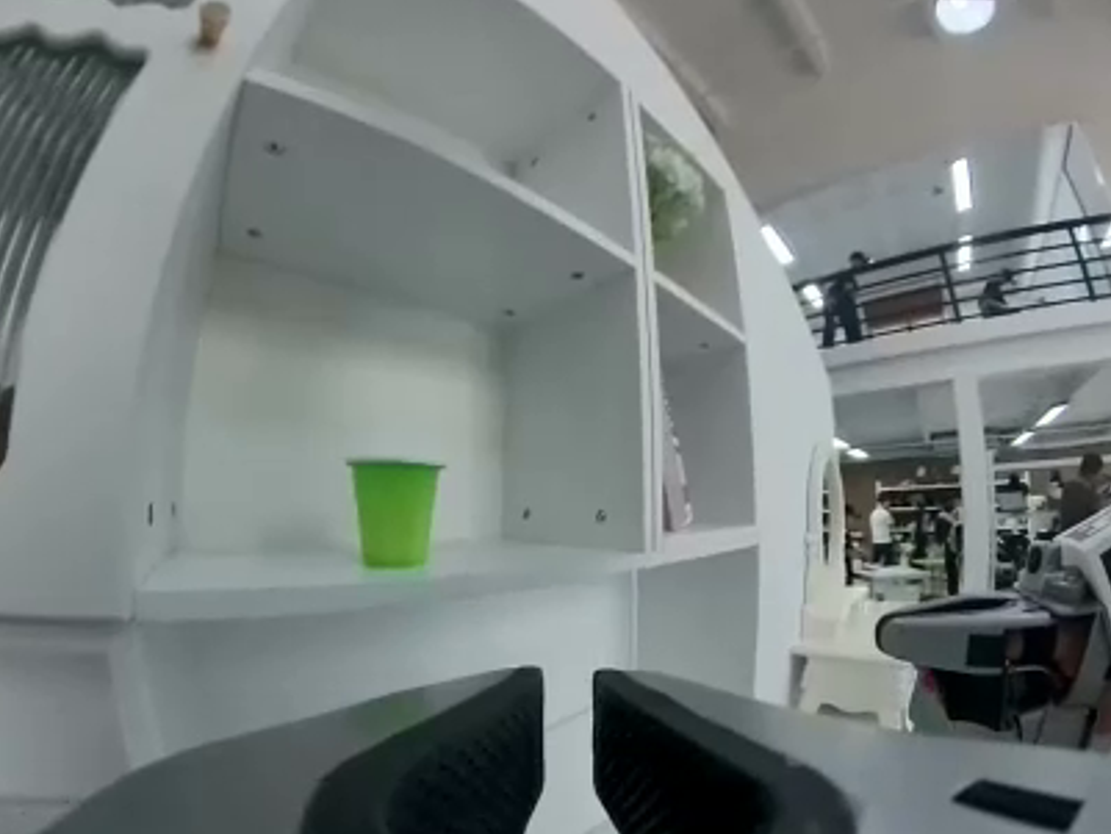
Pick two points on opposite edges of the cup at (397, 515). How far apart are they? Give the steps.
True size: about 5.5 cm
Opposite edges: (356, 515), (433, 515)
Size in the image = 433 - 356 = 77 px
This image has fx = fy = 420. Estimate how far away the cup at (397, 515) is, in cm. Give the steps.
Distance = focal length * true size / size in the image = 420 * 5.5 / 77 = 30.0 cm
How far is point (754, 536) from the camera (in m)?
0.589
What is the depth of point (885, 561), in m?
4.311
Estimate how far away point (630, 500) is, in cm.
41.7
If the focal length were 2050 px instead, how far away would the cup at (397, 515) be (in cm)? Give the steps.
Distance = focal length * true size / size in the image = 2050 * 5.5 / 77 = 146.4 cm
